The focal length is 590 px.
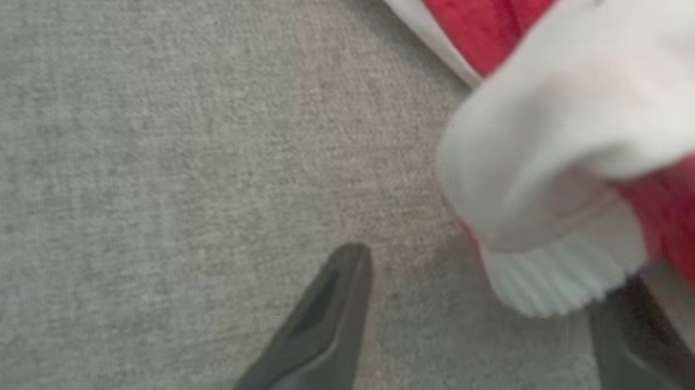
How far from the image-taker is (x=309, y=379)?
0.256 ft

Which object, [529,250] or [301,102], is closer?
[529,250]

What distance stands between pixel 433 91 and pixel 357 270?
0.175 feet

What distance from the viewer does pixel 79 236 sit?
109 millimetres

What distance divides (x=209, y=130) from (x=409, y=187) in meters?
0.040

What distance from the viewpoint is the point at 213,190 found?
0.115 metres

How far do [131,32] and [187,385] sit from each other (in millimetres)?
73

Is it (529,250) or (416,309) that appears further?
(416,309)

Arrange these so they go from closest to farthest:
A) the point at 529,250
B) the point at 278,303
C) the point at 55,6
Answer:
1. the point at 529,250
2. the point at 278,303
3. the point at 55,6

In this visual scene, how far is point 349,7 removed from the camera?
13.9 cm

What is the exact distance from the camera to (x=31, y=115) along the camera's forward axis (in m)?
0.118

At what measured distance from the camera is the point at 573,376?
0.351 feet

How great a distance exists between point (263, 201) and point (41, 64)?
5.0 centimetres

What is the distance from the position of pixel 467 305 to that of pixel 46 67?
0.093 meters

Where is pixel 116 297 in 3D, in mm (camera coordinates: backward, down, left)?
(-105, 17, 38)

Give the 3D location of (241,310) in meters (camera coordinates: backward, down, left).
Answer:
(-0.106, 0.020, 0.018)

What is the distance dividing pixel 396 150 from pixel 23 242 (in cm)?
6.8

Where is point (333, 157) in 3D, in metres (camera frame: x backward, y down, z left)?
(-0.121, -0.008, 0.002)

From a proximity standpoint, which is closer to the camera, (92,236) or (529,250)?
(529,250)

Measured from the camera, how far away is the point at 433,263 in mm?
113

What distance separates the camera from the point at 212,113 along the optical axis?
12.3 cm

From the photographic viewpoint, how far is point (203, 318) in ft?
0.343

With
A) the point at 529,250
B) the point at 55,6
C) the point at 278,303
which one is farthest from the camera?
the point at 55,6
